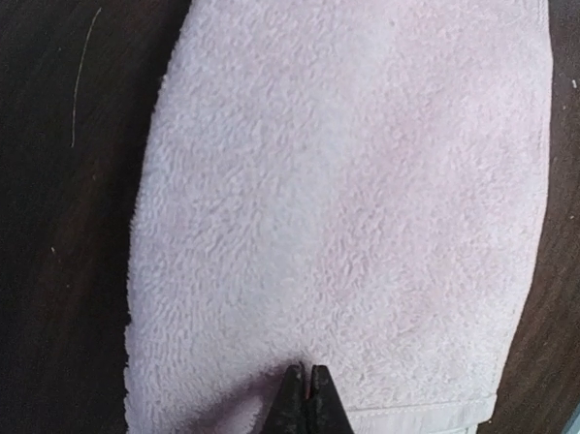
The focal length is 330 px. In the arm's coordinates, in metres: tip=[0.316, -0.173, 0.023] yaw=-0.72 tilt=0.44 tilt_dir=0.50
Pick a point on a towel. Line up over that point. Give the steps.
Towel: pixel (341, 201)
Spot straight below the gripper: (307, 378)
Error right in the picture ≈ 0.010 m
Error up in the picture ≈ 0.057 m
Picture right, in the arm's axes = (cos(yaw), sin(yaw)) = (cos(-0.72), sin(-0.72)) = (0.752, -0.659)
Picture up, in the arm's axes = (-sin(yaw), cos(yaw)) = (0.659, 0.752)
Move = error right × picture right + error up × picture up = 0.010 × (0.752, -0.659) + 0.057 × (0.659, 0.752) = (0.045, 0.036) m
Target = tip + move = (0.316, -0.173) + (0.045, 0.036) = (0.361, -0.137) m
Length of the move = √(0.045² + 0.036²) = 0.058 m
Already lined up (within 0.02 m)? 0.058 ≥ 0.02, so no
